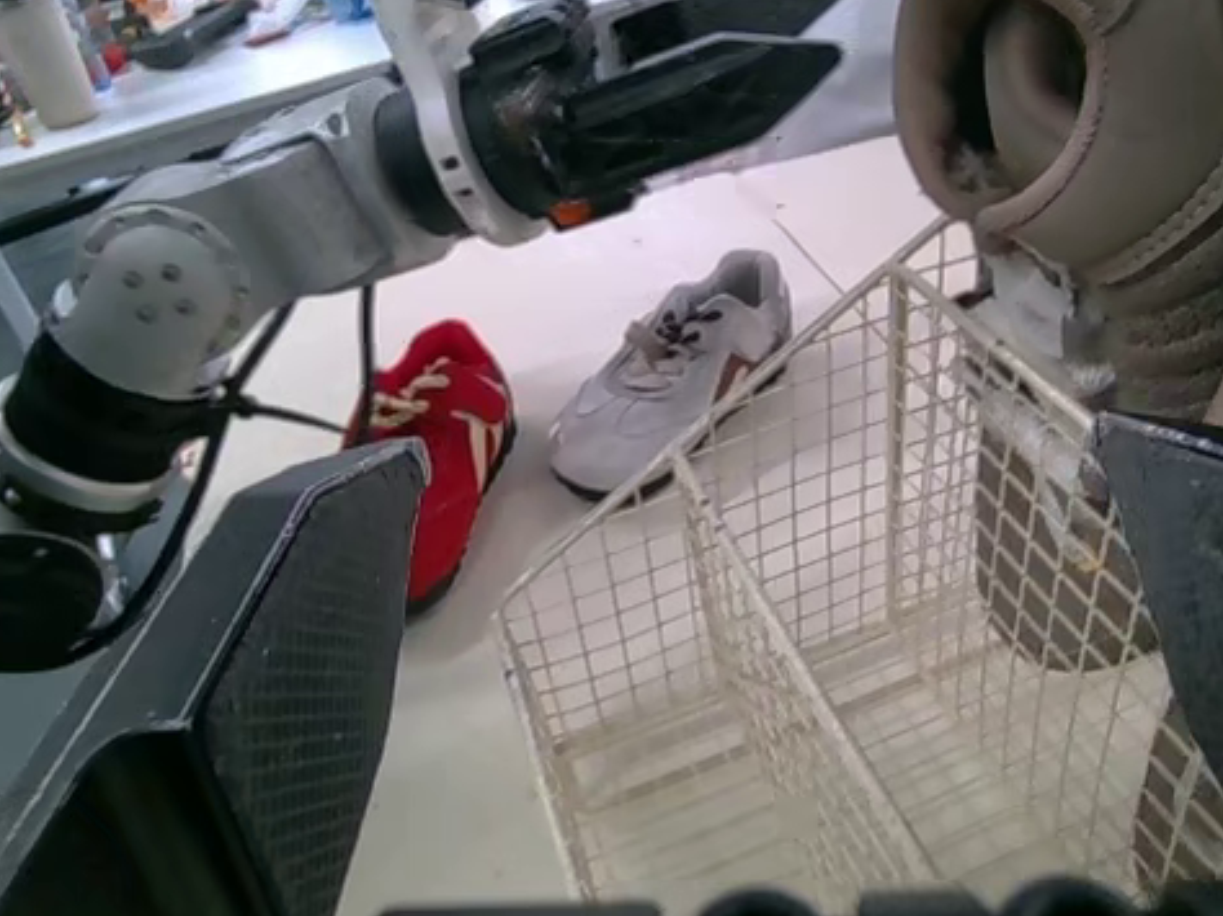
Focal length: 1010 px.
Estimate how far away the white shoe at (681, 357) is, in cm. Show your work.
True size ≈ 15.8 cm
Edges: (555, 471), (778, 271)
Size in the image = √((778 − 555)² + (471 − 271)²) = 300 px
Depth = focal length × true size / size in the image = 1010 × 15.8 / 300 = 53.2 cm
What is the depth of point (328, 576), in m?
0.077
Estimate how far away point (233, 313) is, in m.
0.311
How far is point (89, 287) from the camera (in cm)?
30.1
